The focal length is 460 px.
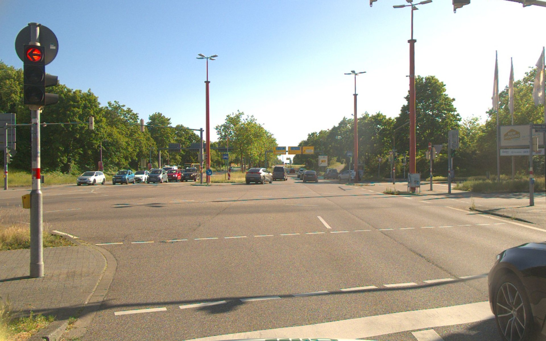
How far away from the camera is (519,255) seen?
4023 millimetres

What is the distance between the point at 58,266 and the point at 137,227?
15.9 ft

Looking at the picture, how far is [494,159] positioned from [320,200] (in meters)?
54.2

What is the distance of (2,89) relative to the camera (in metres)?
77.3

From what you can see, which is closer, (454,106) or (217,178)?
(217,178)

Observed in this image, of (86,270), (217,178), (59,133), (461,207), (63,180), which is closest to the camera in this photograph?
(86,270)

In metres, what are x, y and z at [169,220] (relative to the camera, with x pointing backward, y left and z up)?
(-13.77, 3.22, -1.51)

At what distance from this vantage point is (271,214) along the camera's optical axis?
15.9 meters

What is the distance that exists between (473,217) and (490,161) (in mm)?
57560

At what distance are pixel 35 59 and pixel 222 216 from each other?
9285 millimetres

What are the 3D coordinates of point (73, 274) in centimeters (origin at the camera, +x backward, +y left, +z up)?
(-681, 302, -151)

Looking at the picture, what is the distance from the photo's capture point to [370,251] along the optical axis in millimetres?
8826

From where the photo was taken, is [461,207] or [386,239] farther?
[461,207]

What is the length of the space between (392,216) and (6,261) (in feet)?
37.6

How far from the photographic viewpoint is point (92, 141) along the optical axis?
67569 mm

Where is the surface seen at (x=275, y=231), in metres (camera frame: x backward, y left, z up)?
(-11.74, 0.03, -1.55)

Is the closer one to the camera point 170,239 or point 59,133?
point 170,239

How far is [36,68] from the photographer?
20.8 feet

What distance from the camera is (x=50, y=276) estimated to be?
667 centimetres

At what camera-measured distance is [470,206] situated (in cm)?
1947

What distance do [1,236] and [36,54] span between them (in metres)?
4.64

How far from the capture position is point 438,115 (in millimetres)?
63494

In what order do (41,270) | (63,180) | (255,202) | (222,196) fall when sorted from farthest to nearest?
1. (63,180)
2. (222,196)
3. (255,202)
4. (41,270)
